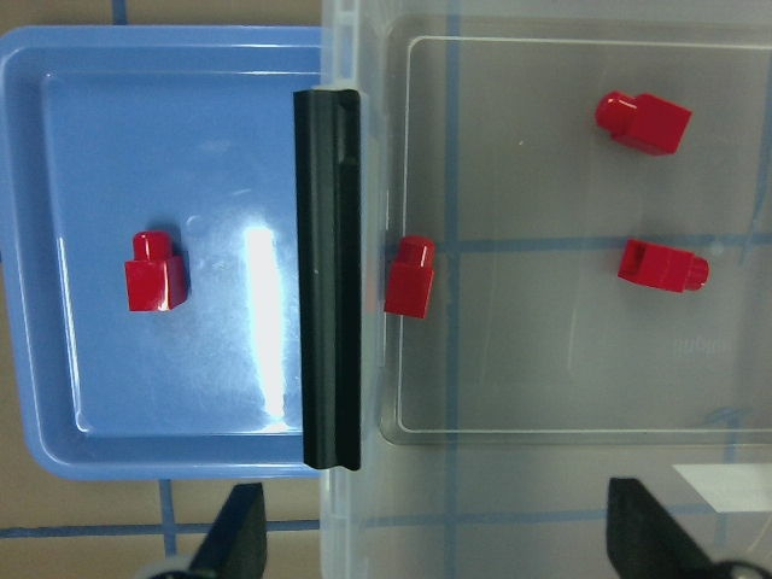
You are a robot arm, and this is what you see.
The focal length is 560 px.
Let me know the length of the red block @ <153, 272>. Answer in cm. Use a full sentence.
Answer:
At full length, the red block @ <153, 272> measures close to 5.8 centimetres.
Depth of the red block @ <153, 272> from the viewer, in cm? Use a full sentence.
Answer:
From where the picture was taken, the red block @ <153, 272> is about 39.9 centimetres away.
